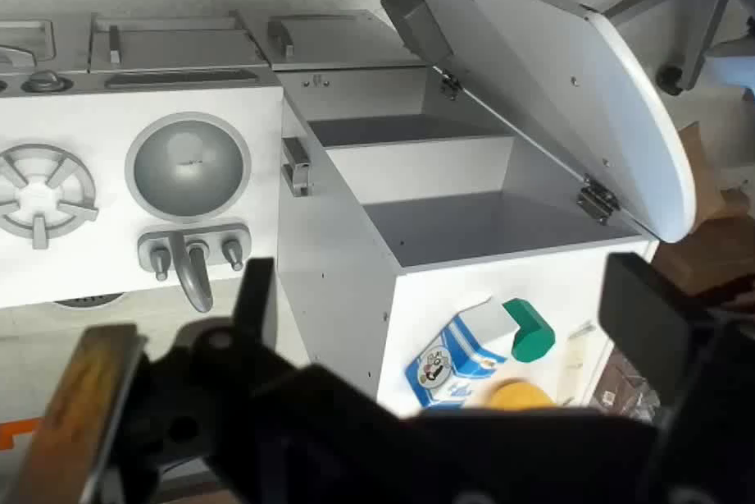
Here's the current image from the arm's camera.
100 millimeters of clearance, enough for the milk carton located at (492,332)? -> yes
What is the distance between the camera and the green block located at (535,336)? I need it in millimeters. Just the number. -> 509
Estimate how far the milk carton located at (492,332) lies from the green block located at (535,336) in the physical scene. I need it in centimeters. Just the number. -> 4.1
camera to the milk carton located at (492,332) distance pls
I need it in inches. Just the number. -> 19.6
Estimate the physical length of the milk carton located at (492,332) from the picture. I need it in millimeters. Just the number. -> 128
